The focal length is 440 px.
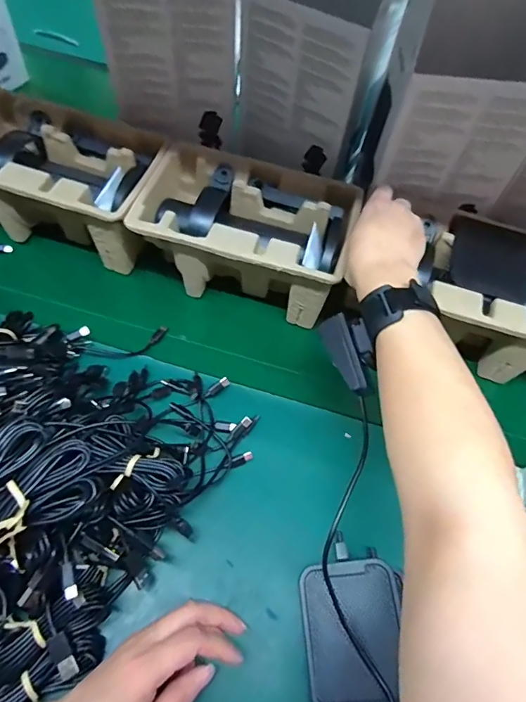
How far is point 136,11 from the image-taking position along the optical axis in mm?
462

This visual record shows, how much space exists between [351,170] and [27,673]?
0.64 metres

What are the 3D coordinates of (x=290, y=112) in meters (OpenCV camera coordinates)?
(0.034, -0.289, 0.536)

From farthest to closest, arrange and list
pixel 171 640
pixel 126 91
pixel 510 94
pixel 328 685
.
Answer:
pixel 126 91, pixel 510 94, pixel 328 685, pixel 171 640

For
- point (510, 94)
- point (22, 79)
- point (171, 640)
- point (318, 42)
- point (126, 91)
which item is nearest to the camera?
point (171, 640)

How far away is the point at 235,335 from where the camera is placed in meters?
0.58

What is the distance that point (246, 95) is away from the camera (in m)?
0.54

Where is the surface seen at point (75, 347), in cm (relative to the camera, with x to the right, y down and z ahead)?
(-19.7, -0.4, 46.5)

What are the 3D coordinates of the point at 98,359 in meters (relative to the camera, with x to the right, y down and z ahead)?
(-0.177, 0.009, 0.475)

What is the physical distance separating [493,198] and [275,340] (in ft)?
1.01

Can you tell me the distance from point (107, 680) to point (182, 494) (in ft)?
0.45

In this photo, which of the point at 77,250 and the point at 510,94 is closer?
the point at 510,94

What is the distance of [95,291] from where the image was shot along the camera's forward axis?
560 millimetres

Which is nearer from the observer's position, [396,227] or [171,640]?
[171,640]

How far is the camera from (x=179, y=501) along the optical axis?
0.38 m

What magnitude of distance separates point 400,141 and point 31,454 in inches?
17.35

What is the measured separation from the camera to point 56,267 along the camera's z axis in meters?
0.55

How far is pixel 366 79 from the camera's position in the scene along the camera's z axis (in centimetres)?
48.8

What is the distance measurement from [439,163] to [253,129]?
24.3cm

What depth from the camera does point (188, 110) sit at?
22.24 inches

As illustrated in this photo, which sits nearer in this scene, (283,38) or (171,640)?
(171,640)

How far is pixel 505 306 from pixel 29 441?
0.43 m

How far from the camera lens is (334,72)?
0.47 metres
